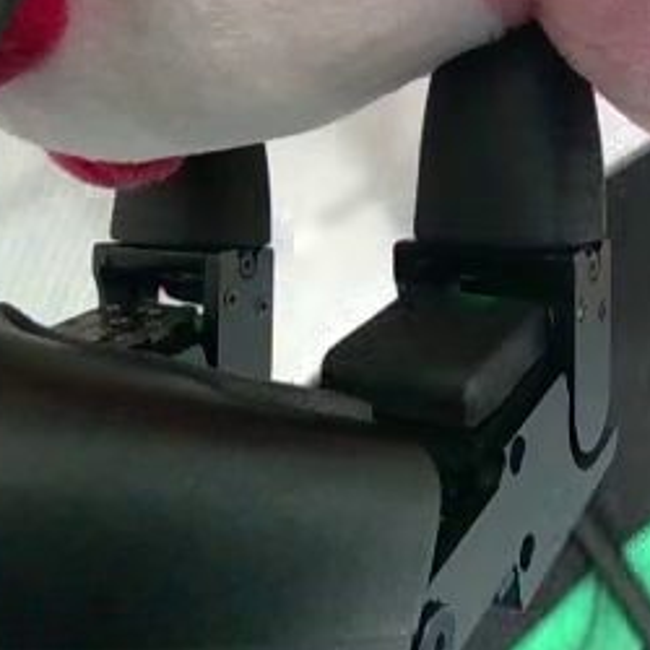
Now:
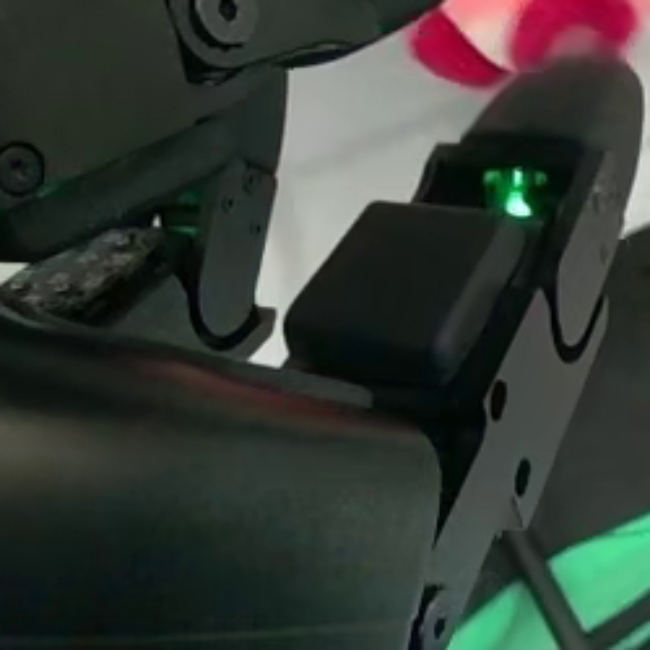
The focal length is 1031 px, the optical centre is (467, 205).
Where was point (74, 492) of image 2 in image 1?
on the gripper
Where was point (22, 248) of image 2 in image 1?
on the gripper
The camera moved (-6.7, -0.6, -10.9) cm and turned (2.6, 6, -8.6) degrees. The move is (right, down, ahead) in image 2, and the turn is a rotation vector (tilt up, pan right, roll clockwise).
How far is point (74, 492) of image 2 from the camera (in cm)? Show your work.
In image 1: it moves with the camera, so can't triangulate
Depth by eye ≈ 6.1 cm
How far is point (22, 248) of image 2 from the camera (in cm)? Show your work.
In image 1: it moves with the camera, so can't triangulate
Depth by eye ≈ 9.0 cm
